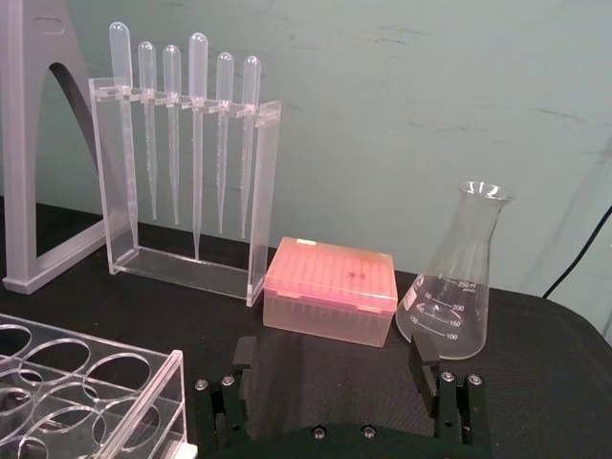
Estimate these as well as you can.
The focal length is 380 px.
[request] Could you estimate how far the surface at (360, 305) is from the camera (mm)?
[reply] Looking through the camera, the surface at (360, 305) is about 321 mm away.
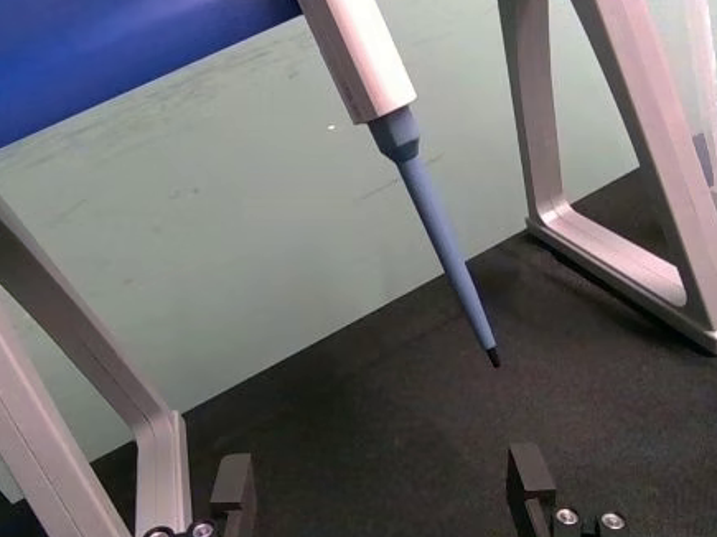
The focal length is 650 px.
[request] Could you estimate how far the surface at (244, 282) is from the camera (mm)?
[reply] Looking through the camera, the surface at (244, 282) is about 733 mm away.
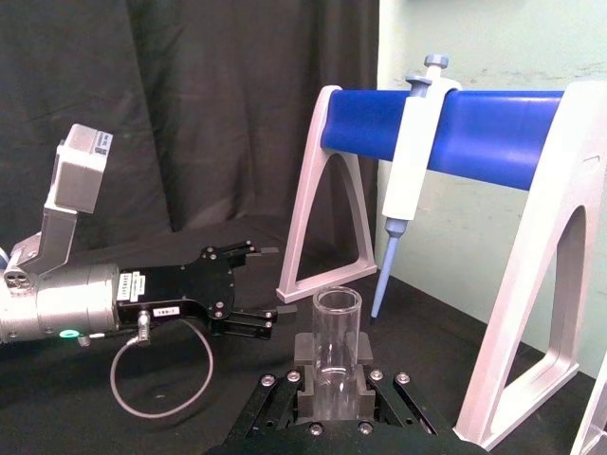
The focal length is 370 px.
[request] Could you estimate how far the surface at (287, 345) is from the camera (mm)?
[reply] Looking through the camera, the surface at (287, 345) is about 434 mm away.
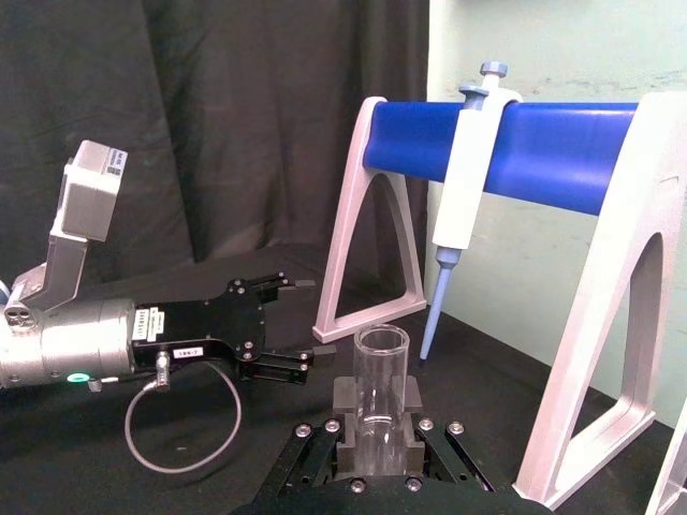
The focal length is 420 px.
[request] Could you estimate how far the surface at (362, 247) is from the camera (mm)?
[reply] Looking through the camera, the surface at (362, 247) is about 910 mm away.
